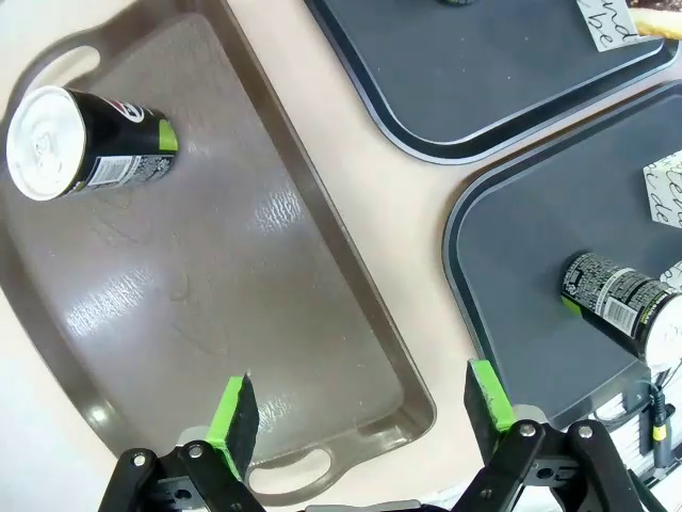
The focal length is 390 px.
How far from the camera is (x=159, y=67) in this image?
8.99 inches

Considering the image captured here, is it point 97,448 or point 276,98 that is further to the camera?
point 97,448

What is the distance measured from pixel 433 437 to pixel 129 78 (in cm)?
38.4

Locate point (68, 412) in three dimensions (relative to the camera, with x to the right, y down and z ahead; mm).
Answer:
(-276, 153, 302)

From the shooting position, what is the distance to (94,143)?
0.139 m

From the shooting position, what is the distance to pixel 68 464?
32.5 centimetres

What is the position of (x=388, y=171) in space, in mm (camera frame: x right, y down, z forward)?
(32, -61, 257)

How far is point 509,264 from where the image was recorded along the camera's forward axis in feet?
0.903

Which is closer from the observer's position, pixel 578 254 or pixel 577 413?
pixel 578 254

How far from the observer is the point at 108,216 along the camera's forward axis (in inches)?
9.98

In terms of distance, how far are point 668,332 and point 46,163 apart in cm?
34.2

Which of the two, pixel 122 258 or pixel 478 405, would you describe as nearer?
pixel 478 405

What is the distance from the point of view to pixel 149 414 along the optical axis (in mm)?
300

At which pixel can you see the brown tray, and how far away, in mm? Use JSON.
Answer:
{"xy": [266, 309], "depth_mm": 276}

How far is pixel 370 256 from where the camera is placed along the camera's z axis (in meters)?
0.271

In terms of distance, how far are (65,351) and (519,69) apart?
1.439 ft

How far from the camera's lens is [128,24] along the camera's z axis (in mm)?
207

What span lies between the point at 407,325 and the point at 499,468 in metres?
0.212
